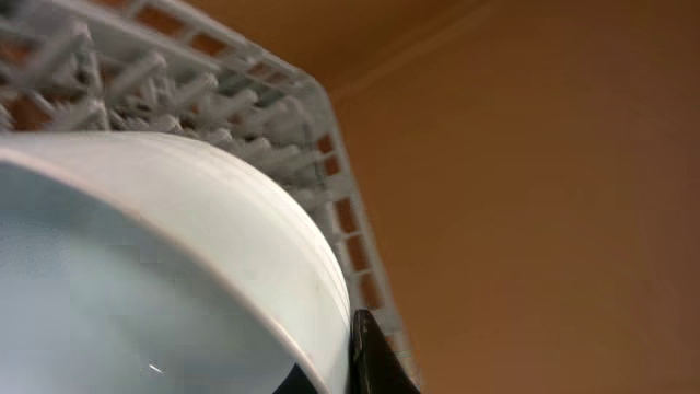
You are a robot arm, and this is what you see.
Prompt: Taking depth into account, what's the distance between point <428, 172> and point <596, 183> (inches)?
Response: 10.3 in

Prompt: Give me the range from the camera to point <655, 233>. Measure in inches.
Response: 20.0 in

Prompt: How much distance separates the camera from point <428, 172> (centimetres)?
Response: 65.3 cm

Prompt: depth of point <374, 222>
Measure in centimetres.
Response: 69.7 cm

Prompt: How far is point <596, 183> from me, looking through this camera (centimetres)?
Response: 54.0 cm

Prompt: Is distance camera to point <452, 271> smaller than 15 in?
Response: nope

